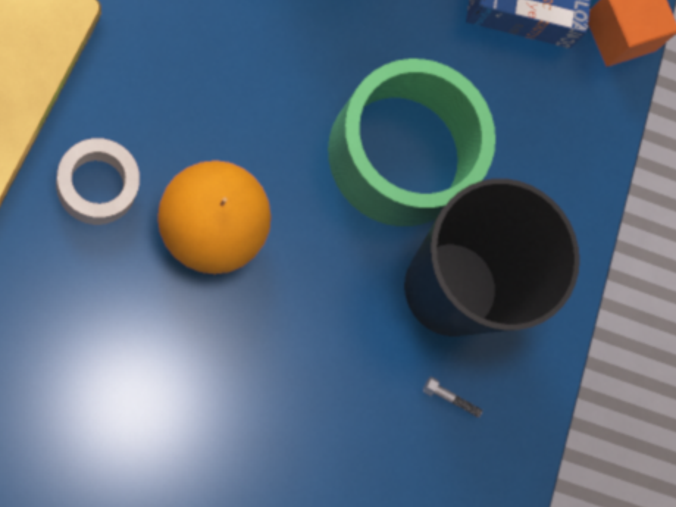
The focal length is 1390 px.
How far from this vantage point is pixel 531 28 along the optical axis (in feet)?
2.950

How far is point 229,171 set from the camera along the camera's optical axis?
2.599 ft

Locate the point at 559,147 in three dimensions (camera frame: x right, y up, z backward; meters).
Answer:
(0.142, 0.068, -0.902)

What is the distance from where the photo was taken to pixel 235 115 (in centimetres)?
85.7

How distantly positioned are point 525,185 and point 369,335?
0.139 m

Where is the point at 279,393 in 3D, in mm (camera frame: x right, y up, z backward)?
(-34, -83, -825)

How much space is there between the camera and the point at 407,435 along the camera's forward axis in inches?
32.96

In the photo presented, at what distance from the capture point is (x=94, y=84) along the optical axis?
0.841 m

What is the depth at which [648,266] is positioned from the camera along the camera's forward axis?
1702 mm

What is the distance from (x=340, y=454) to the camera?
82.5 cm

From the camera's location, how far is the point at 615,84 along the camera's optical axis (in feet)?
3.021

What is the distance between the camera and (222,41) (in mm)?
866

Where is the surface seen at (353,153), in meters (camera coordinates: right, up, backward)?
(0.009, 0.059, -0.818)
